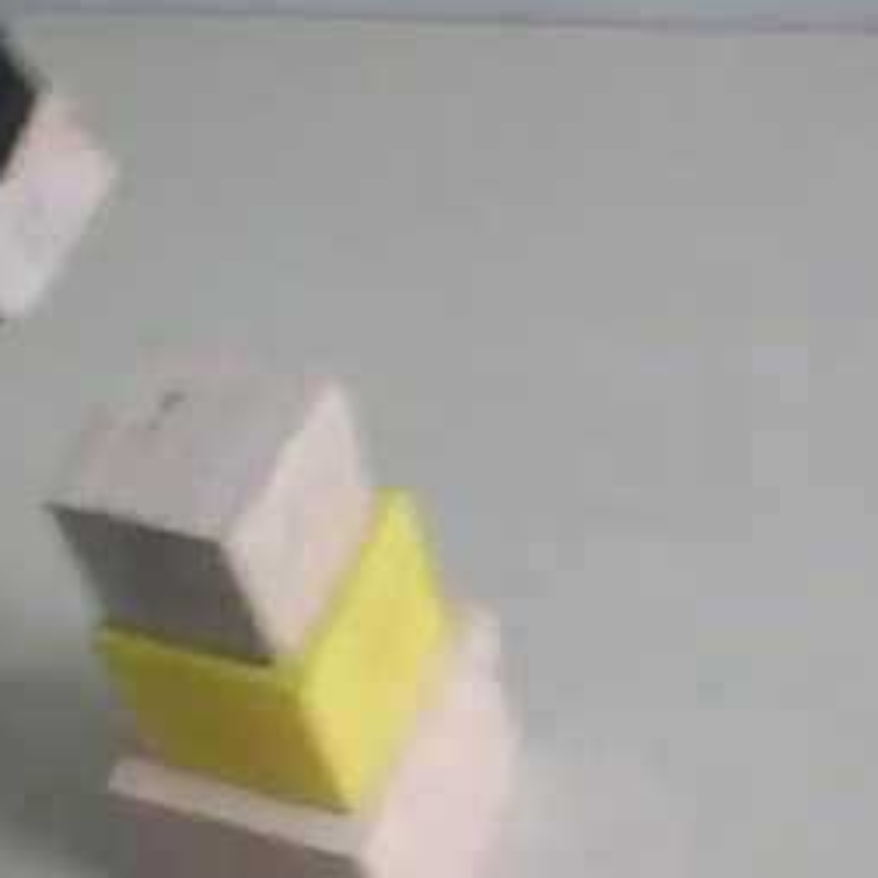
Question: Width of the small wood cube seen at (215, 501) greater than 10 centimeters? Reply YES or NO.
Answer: NO

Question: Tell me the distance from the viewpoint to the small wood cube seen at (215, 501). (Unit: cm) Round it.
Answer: ~36 centimeters

